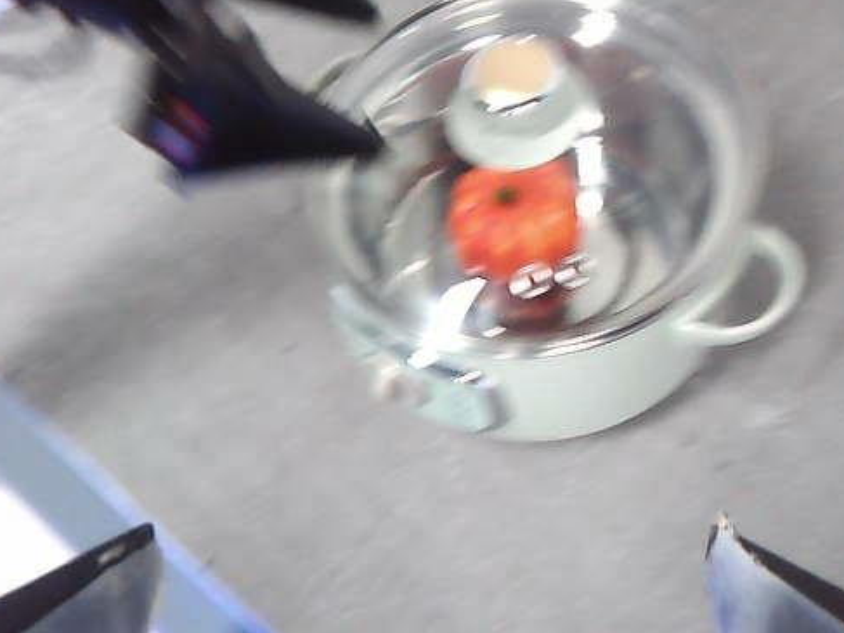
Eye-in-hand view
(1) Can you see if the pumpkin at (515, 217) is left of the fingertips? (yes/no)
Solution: no
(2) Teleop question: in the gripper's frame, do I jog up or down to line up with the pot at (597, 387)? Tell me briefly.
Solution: You'd move down.
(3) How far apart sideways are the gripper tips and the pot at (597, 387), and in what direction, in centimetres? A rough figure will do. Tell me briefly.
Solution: From here, 9 centimetres to the right.
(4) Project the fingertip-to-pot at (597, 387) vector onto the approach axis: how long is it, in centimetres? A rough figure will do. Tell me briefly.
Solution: 27 centimetres more.
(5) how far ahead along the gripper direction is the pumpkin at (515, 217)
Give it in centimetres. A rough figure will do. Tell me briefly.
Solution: About 34 centimetres, forward only.
